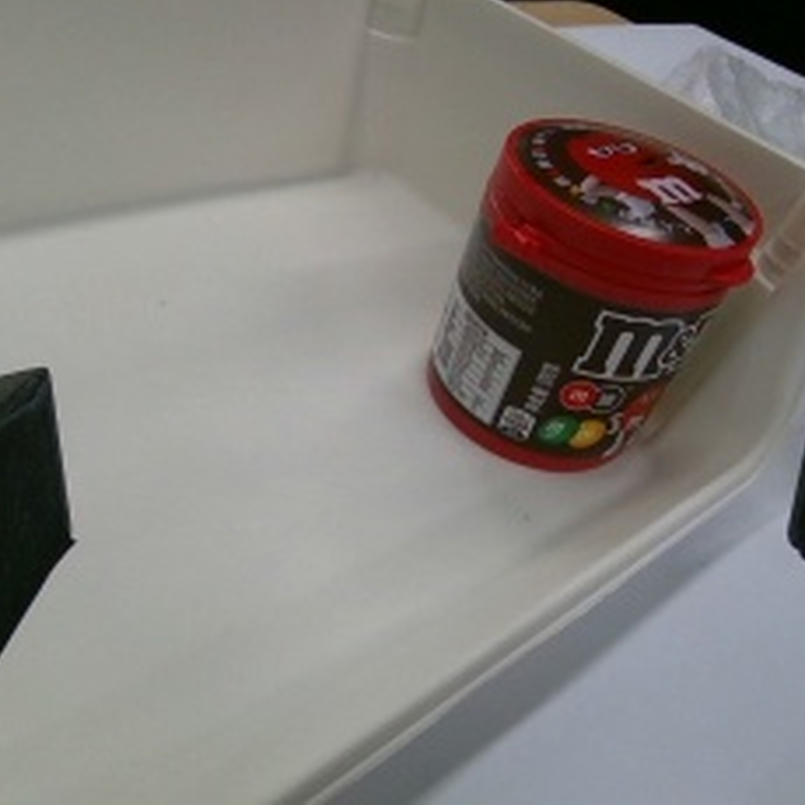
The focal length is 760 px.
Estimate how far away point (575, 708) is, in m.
0.164
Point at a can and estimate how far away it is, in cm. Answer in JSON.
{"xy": [614, 236], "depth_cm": 16.2}
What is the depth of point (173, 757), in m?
0.142
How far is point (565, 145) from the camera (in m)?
0.185
